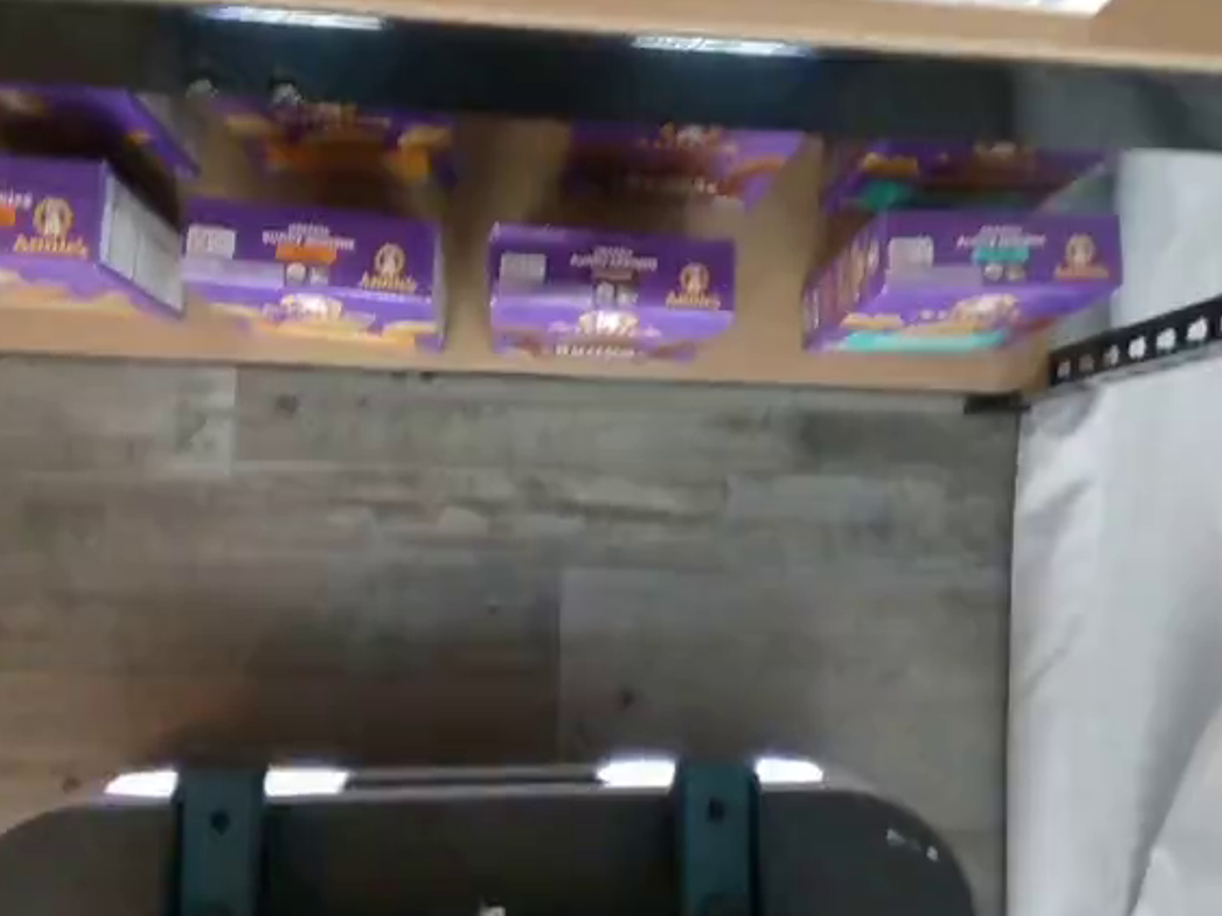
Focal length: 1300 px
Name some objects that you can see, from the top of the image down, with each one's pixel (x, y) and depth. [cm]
1. purple snack box: [344, 142], 84.8 cm
2. purple snack box: [604, 157], 85.3 cm
3. purple snack box: [886, 174], 87.2 cm
4. purple snack box: [350, 276], 72.9 cm
5. purple snack box: [912, 281], 75.1 cm
6. purple snack box: [571, 294], 73.8 cm

